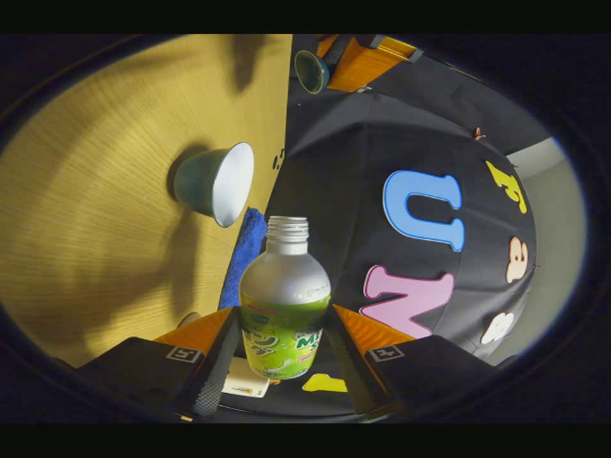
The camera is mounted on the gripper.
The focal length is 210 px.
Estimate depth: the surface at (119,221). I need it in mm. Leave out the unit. 77
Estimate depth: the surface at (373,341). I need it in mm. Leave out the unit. 86
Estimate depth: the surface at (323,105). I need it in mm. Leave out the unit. 539
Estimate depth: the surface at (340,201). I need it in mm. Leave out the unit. 592
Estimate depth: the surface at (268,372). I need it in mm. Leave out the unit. 131
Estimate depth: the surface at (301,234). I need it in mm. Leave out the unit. 125
